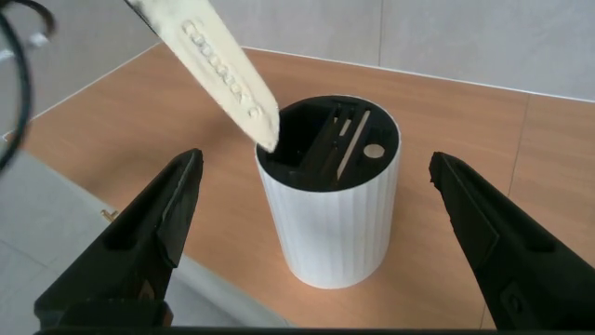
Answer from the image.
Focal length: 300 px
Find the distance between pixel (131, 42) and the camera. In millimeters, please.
Roughly 966 millimeters.
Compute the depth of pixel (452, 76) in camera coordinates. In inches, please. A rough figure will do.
Roughly 26 inches.
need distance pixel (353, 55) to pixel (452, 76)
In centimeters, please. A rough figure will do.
Roughly 23 centimeters.
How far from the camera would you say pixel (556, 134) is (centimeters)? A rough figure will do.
Roughly 54 centimeters.
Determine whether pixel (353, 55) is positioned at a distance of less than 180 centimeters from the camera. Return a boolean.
True
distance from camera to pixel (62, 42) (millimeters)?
Roughly 822 millimeters.
